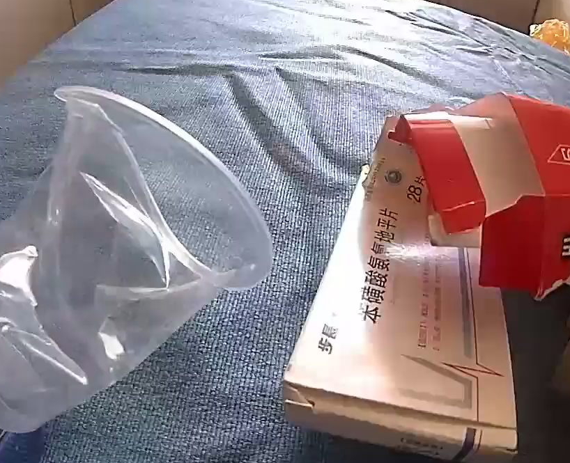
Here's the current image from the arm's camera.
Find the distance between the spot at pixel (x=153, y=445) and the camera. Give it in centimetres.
9.7 centimetres
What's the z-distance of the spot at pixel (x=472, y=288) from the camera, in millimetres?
103 millimetres
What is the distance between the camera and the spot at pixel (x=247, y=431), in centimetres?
10.3 centimetres
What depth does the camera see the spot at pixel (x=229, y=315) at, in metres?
0.127 metres
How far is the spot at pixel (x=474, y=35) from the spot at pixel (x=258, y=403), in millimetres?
394 millimetres
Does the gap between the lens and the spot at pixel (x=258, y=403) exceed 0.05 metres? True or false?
true
